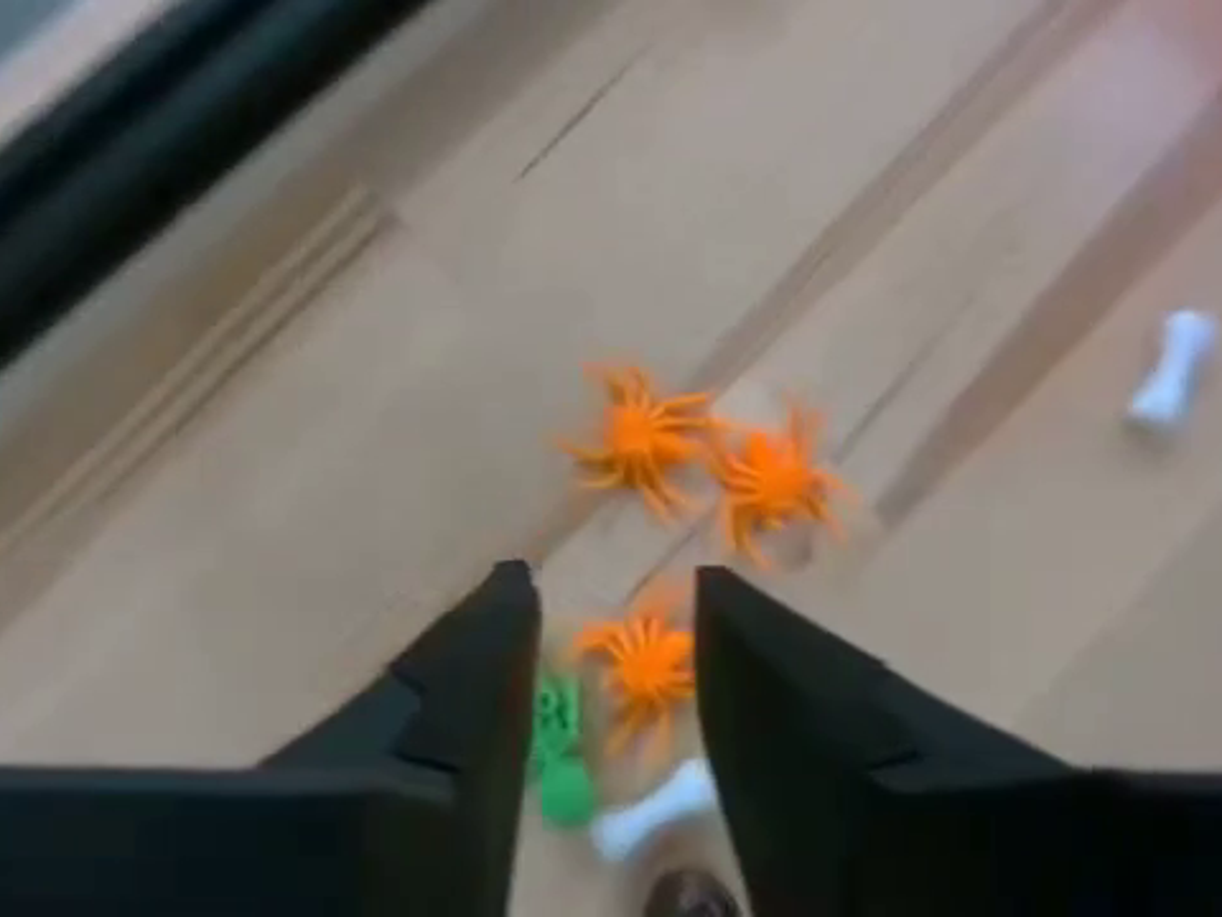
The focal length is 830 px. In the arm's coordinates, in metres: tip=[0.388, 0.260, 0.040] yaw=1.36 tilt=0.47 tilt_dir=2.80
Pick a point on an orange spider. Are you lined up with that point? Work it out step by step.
Orange spider: pixel (637, 655)
Going straight down, the gripper lands at: (590, 597)
Offset right in the image ≈ 0.008 m
Offset up in the image ≈ -0.010 m
Image right, in the arm's axes = (cos(yaw), sin(yaw)) = (cos(1.36), sin(1.36)) = (0.209, 0.978)
Image up, in the arm's axes = (-sin(yaw), cos(yaw)) = (-0.978, 0.209)
Move = offset right × image right + offset up × image up = 0.008 × (0.209, 0.978) + (-0.010) × (-0.978, 0.209) = (0.011, 0.006) m
New position = tip + move = (0.388, 0.260) + (0.011, 0.006) = (0.399, 0.266) m
Distance to move = √(0.011² + 0.006²) = 0.013 m
Lined up (within 0.02 m)? 0.013 < 0.02, so yes
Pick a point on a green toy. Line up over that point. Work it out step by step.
Green toy: pixel (556, 739)
Going straight down, the gripper lands at: (590, 597)
Offset right in the image ≈ -0.007 m
Offset up in the image ≈ -0.025 m
Image right, in the arm's axes = (cos(yaw), sin(yaw)) = (cos(1.36), sin(1.36)) = (0.209, 0.978)
Image up, in the arm's axes = (-sin(yaw), cos(yaw)) = (-0.978, 0.209)
Move = offset right × image right + offset up × image up = -0.007 × (0.209, 0.978) + (-0.025) × (-0.978, 0.209) = (0.023, -0.012) m
New position = tip + move = (0.388, 0.260) + (0.023, -0.012) = (0.411, 0.248) m
Distance to move = √(0.023² + (-0.012)²) = 0.026 m
Lined up already (within 0.02 m)? 0.026 ≥ 0.02, so no
